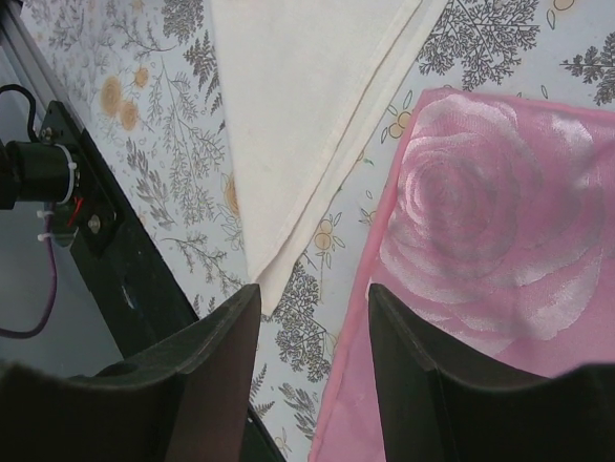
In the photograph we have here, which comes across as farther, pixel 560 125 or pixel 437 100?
pixel 437 100

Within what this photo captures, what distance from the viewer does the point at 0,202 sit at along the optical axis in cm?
39.6

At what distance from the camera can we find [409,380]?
0.267 ft

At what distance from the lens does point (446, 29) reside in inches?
8.66

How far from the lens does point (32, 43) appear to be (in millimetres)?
534

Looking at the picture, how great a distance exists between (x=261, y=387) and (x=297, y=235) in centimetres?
12.1

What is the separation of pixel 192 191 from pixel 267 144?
0.09m

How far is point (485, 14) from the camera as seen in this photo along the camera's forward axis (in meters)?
0.21

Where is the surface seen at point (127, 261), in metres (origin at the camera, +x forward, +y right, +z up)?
(0.417, -0.181, -0.031)

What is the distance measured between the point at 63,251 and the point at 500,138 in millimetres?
504

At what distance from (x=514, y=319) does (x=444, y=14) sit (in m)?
0.16

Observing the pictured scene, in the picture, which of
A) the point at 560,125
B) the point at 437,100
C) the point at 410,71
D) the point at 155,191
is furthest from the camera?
the point at 155,191

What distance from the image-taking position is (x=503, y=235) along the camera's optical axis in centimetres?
19.7

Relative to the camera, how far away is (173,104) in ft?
1.19

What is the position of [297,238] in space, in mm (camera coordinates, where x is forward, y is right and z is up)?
(284, -7, -5)

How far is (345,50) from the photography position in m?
0.26

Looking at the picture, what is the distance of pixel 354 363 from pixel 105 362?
13.04 inches

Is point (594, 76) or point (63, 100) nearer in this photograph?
point (594, 76)

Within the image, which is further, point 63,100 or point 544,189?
point 63,100

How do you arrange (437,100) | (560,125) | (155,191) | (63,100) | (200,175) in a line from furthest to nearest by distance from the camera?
(63,100) → (155,191) → (200,175) → (437,100) → (560,125)

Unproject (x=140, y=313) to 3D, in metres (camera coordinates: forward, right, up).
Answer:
(0.405, -0.164, -0.081)

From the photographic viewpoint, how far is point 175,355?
0.08 metres

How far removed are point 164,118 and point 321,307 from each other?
226 millimetres
